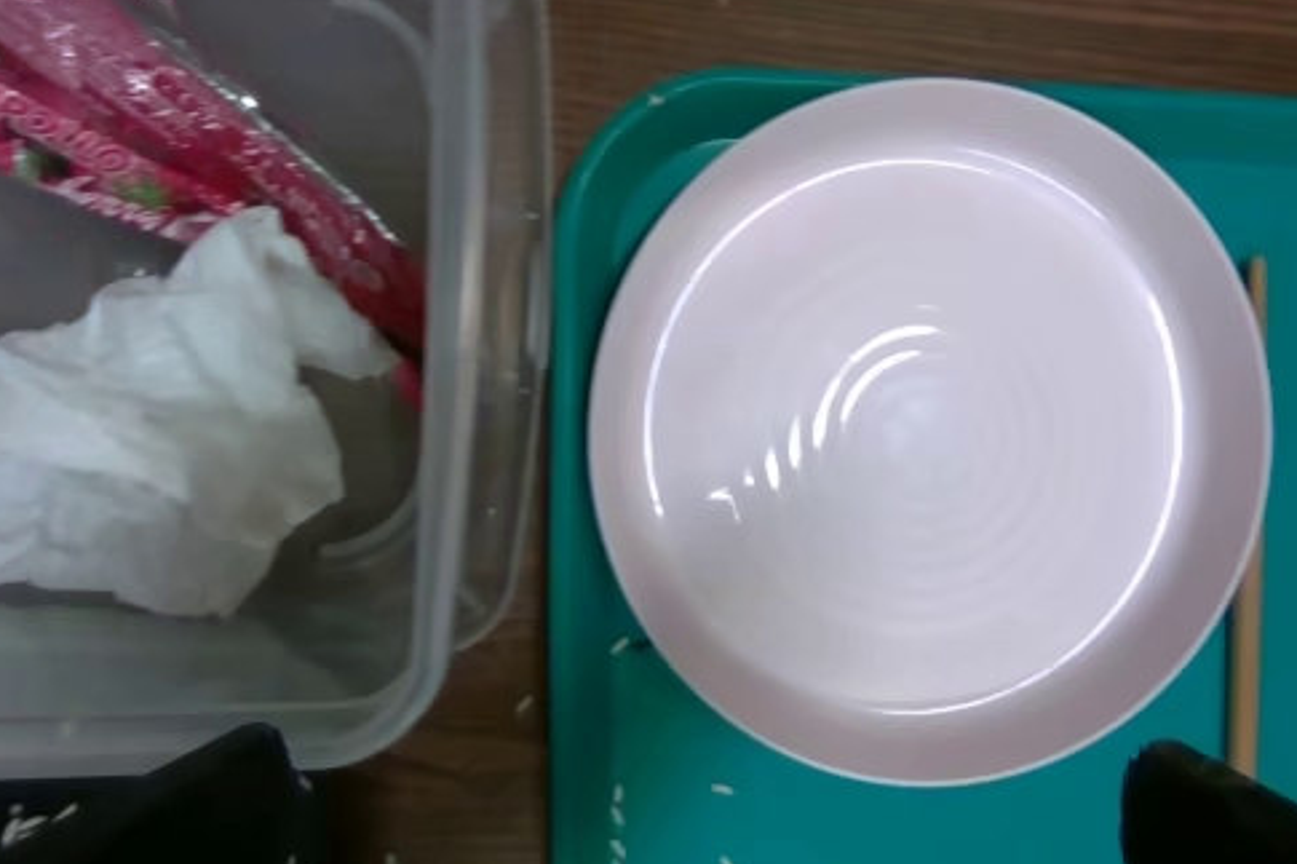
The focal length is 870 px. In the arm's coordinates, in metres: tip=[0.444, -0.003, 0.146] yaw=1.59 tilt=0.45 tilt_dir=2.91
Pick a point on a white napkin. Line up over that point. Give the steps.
White napkin: at (97, 453)
Going straight down, the gripper lands at: (649, 586)
Gap right in the image ≈ -0.129 m
Gap up in the image ≈ 0.032 m
Image right, in the arm's axes = (cos(yaw), sin(yaw)) = (cos(1.59), sin(1.59)) = (-0.019, 1.000)
Image up, in the arm's axes = (-sin(yaw), cos(yaw)) = (-1.000, -0.019)
Move = gap right × image right + gap up × image up = -0.129 × (-0.019, 1.000) + 0.032 × (-1.000, -0.019) = (-0.030, -0.130) m
Target = tip + move = (0.444, -0.003) + (-0.030, -0.130) = (0.414, -0.133) m
Length of the move = √((-0.030)² + (-0.130)²) = 0.133 m
Already lined up (within 0.02 m)? 0.133 ≥ 0.02, so no
